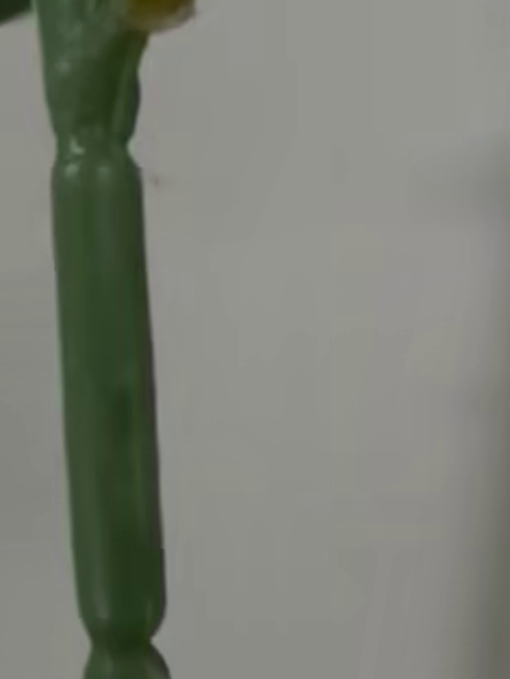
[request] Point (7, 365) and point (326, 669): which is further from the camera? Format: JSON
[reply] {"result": "point (7, 365)"}
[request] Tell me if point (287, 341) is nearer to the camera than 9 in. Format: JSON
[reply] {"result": false}
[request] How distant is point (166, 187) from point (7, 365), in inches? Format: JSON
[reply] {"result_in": 4.2}
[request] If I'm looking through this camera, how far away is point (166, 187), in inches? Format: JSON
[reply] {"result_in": 14.6}
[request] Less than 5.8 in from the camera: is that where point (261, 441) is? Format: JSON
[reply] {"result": false}
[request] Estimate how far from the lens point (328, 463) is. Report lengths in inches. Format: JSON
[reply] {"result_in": 13.1}
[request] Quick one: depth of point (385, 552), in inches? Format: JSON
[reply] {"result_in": 12.6}
